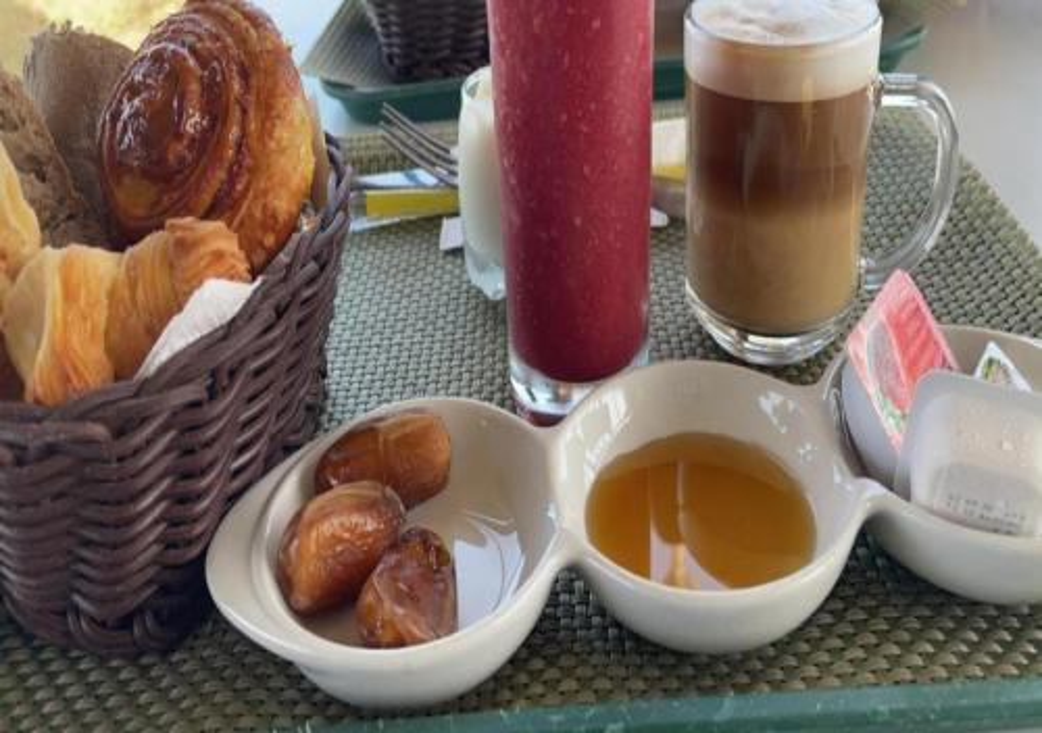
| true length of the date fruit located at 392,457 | 3.8 cm |
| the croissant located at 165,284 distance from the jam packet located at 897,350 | 21.0 cm |
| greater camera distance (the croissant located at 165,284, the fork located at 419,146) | The fork |
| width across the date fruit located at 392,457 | 2.6 cm |
